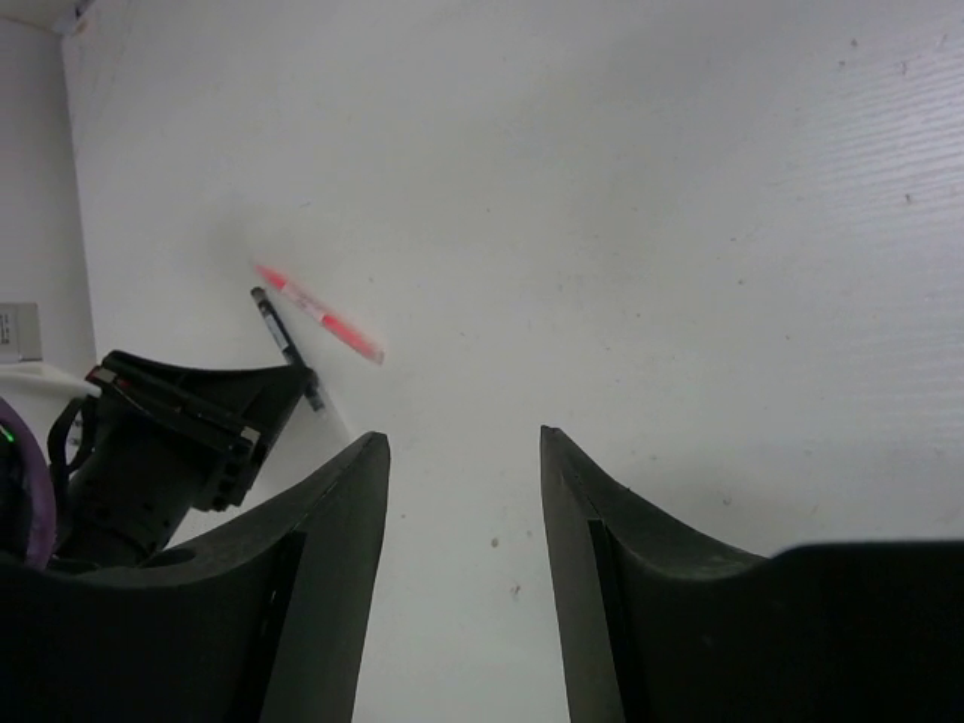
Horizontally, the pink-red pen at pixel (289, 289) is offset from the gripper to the left.
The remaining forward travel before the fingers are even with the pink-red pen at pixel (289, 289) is 0.23 meters.
